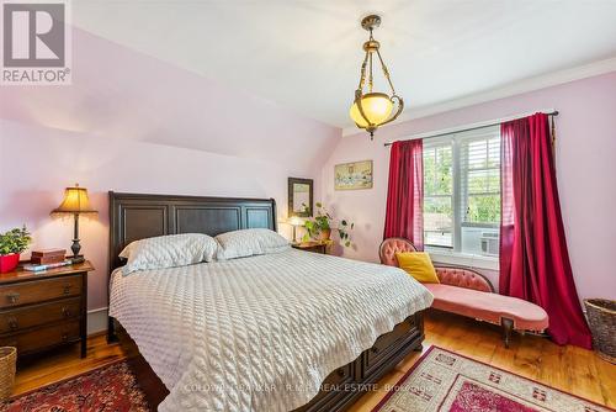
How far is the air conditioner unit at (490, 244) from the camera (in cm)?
312.1
